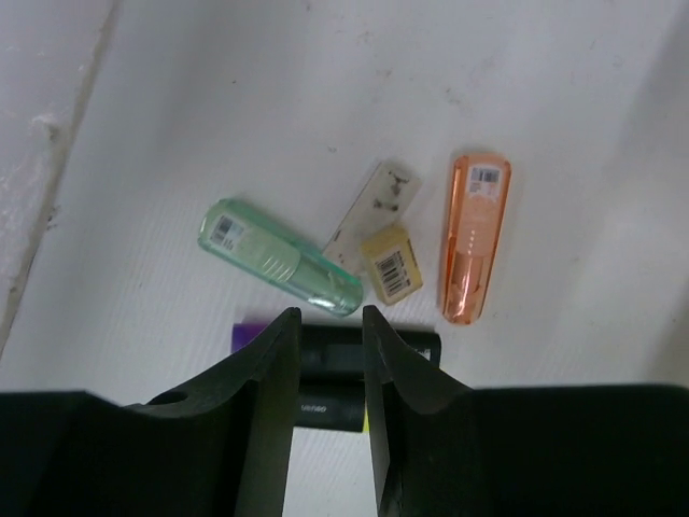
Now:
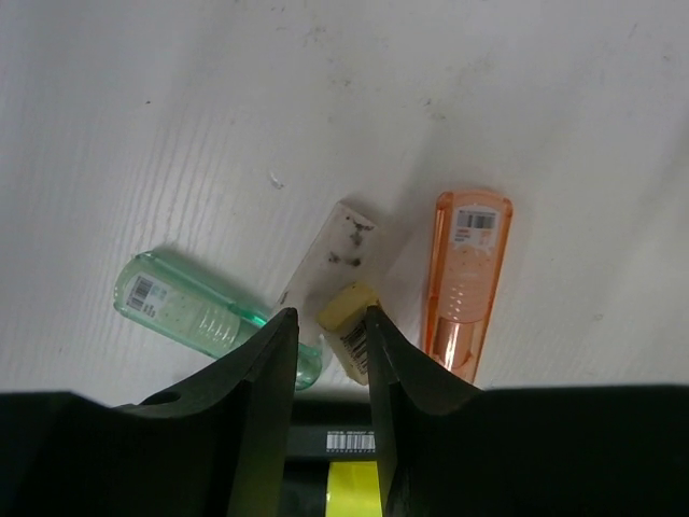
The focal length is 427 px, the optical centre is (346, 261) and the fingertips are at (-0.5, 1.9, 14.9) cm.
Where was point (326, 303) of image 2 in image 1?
[370, 239]
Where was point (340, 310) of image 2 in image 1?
[380, 244]
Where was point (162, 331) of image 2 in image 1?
[236, 263]
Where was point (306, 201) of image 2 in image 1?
[355, 162]
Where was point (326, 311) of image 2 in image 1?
[369, 246]
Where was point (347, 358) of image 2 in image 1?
[379, 283]
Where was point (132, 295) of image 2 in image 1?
[216, 231]
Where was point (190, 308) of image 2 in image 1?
[261, 243]
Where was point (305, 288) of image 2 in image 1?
[353, 227]
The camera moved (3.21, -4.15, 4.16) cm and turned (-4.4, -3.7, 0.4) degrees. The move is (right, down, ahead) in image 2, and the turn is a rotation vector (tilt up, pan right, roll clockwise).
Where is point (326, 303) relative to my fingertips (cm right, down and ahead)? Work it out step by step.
In image 1: (370, 239)
Lens distortion: small
Corrected for the turn = (370, 239) rotated by (4.4, 3.7, -0.4) degrees = (398, 205)
Shift in y = 205 - 303 = -98 px
Pixels from centre = 205 - 261 = -56 px
Depth = (focal length · move down - pixels from centre · move ahead) / shift = (427 · (-4.15) - (-56) · 4.16) / (-98) = (-1772.05 - (-232.96)) / (-98) = -1539.09 / (-98) = 15.7 cm
Right of the camera = (x - centre x) · depth / focal length = (326 - 346) · 15.7 / 427 = -0.7 cm
Down from the camera = (y - centre y) · depth / focal length = (303 - 261) · 15.7 / 427 = 1.5 cm
From the fingertips = (right, down, depth) - fingertips = (-0.7, 1.5, 15.7) - (-0.5, 1.9, 14.9) = (-0.2, -0.4, 0.8) cm
Would the fingertips close on that exact spot? maybe
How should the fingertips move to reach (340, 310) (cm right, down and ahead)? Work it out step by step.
In image 1: (380, 244)
Lens distortion: small
Corrected for the turn = (380, 244) rotated by (4.4, 3.7, -0.4) degrees = (408, 210)
Shift in y = 210 - 310 = -100 px
Pixels from centre = 210 - 261 = -51 px
Depth = (focal length · move down - pixels from centre · move ahead) / shift = (427 · (-4.15) - (-51) · 4.16) / (-100) = (-1772.05 - (-212.16)) / (-100) = -1559.89 / (-100) = 15.6 cm
Right of the camera = (x - centre x) · depth / focal length = (340 - 346) · 15.6 / 427 = -0.2 cm
Down from the camera = (y - centre y) · depth / focal length = (310 - 261) · 15.6 / 427 = 1.8 cm
From the fingertips = (right, down, depth) - fingertips = (-0.2, 1.8, 15.6) - (-0.5, 1.9, 14.9) = (0.3, -0.1, 0.7) cm
Would the fingertips close on that exact spot? maybe
